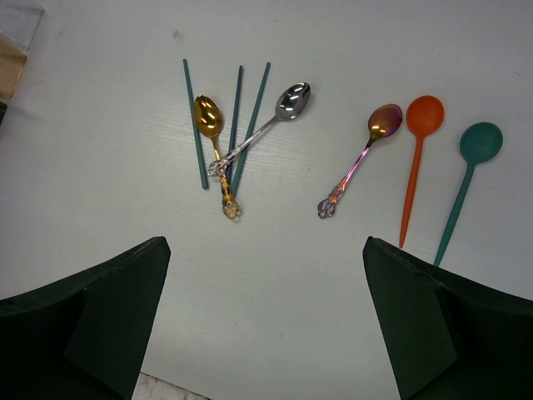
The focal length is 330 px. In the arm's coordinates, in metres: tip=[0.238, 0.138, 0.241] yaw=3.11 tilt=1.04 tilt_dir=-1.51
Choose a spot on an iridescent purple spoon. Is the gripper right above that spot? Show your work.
Iridescent purple spoon: at (386, 120)
Where the gripper would land: (299, 252)
Error right in the picture ≈ 0.104 m
Error up in the picture ≈ 0.149 m
Picture right, in the arm's axes = (cos(yaw), sin(yaw)) = (cos(3.11), sin(3.11)) = (-1.000, 0.032)
Picture up, in the arm's axes = (-sin(yaw), cos(yaw)) = (-0.032, -1.000)
Move = error right × picture right + error up × picture up = 0.104 × (-1.000, 0.032) + 0.149 × (-0.032, -1.000) = (-0.109, -0.146) m
Goal = tip + move = (0.238, 0.138) + (-0.109, -0.146) = (0.129, -0.008) m
Length of the move = √((-0.109)² + (-0.146)²) = 0.182 m
Lined up (within 0.02 m)? 0.182 ≥ 0.02, so no
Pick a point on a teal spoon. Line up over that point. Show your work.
Teal spoon: at (481, 141)
Where the gripper would land: (299, 252)
Error right in the picture ≈ 0.204 m
Error up in the picture ≈ 0.120 m
Picture right, in the arm's axes = (cos(yaw), sin(yaw)) = (cos(3.11), sin(3.11)) = (-1.000, 0.032)
Picture up, in the arm's axes = (-sin(yaw), cos(yaw)) = (-0.032, -1.000)
Move = error right × picture right + error up × picture up = 0.204 × (-1.000, 0.032) + 0.120 × (-0.032, -1.000) = (-0.208, -0.113) m
Goal = tip + move = (0.238, 0.138) + (-0.208, -0.113) = (0.030, 0.025) m
Length of the move = √((-0.208)² + (-0.113)²) = 0.237 m
Lined up already (within 0.02 m)? 0.237 ≥ 0.02, so no
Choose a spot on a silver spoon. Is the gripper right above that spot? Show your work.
Silver spoon: at (291, 103)
Where the gripper would land: (299, 252)
Error right in the picture ≈ -0.004 m
Error up in the picture ≈ 0.177 m
Picture right, in the arm's axes = (cos(yaw), sin(yaw)) = (cos(3.11), sin(3.11)) = (-1.000, 0.032)
Picture up, in the arm's axes = (-sin(yaw), cos(yaw)) = (-0.032, -1.000)
Move = error right × picture right + error up × picture up = -0.004 × (-1.000, 0.032) + 0.177 × (-0.032, -1.000) = (-0.002, -0.177) m
Goal = tip + move = (0.238, 0.138) + (-0.002, -0.177) = (0.236, -0.039) m
Length of the move = √((-0.002)² + (-0.177)²) = 0.177 m
Lined up (within 0.02 m)? 0.177 ≥ 0.02, so no
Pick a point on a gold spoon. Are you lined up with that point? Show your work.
Gold spoon: at (208, 116)
Where the gripper would land: (299, 252)
Error right in the picture ≈ -0.108 m
Error up in the picture ≈ 0.170 m
Picture right, in the arm's axes = (cos(yaw), sin(yaw)) = (cos(3.11), sin(3.11)) = (-1.000, 0.032)
Picture up, in the arm's axes = (-sin(yaw), cos(yaw)) = (-0.032, -1.000)
Move = error right × picture right + error up × picture up = -0.108 × (-1.000, 0.032) + 0.170 × (-0.032, -1.000) = (0.103, -0.173) m
Goal = tip + move = (0.238, 0.138) + (0.103, -0.173) = (0.341, -0.035) m
Length of the move = √(0.103² + (-0.173)²) = 0.201 m
Lined up (within 0.02 m)? 0.201 ≥ 0.02, so no
